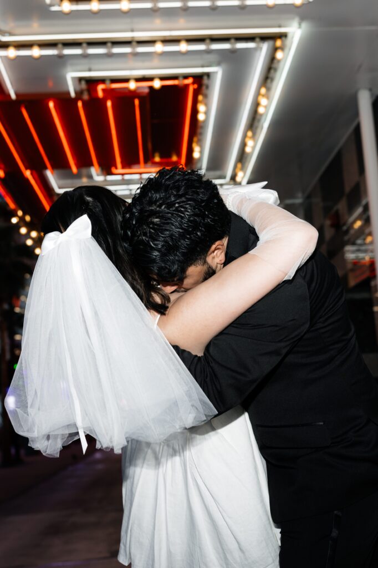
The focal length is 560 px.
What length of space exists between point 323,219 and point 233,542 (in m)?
6.75

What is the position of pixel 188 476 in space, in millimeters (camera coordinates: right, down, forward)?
(-3, 620, 1799)

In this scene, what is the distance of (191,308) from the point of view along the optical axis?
1.54 metres

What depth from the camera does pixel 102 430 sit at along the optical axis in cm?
153

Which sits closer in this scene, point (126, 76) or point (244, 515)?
point (244, 515)

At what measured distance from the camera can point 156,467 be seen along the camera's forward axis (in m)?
1.90

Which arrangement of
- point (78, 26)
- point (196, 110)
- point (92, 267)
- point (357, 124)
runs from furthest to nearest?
point (357, 124), point (196, 110), point (78, 26), point (92, 267)

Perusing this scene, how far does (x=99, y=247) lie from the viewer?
1658 mm

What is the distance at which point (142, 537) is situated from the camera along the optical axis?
1895 mm

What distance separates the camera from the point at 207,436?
1792 mm

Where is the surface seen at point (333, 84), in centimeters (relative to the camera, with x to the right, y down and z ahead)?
(156, -216, 602)

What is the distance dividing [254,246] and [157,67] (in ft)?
13.9

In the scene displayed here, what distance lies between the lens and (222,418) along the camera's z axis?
182 cm

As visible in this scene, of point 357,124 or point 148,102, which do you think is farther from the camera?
point 357,124

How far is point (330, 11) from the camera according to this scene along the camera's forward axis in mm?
4816

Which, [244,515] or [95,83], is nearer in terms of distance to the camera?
[244,515]

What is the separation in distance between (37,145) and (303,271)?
487 centimetres

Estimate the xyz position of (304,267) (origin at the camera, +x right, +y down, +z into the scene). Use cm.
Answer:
(32, -5, 156)

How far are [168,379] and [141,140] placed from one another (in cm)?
479

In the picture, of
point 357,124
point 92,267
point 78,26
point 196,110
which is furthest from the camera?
point 357,124

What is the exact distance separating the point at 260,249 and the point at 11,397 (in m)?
0.89

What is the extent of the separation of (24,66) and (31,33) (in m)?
0.53

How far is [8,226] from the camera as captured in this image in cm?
1883
